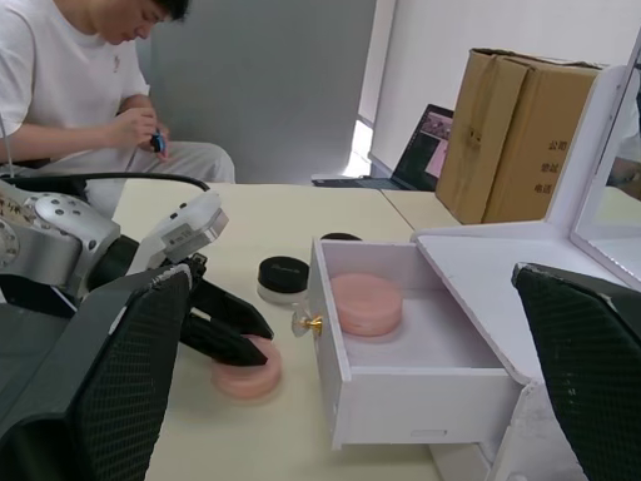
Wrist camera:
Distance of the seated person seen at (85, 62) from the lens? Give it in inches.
41.7 inches, roughly.

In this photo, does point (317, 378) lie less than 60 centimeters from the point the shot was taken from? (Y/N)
Y.

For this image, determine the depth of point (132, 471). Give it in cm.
About 7.3 centimeters from the camera.

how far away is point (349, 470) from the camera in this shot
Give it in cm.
About 31.7 centimeters.

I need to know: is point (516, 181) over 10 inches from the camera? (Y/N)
Y.

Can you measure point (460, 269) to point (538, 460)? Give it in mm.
About 121 millimeters.

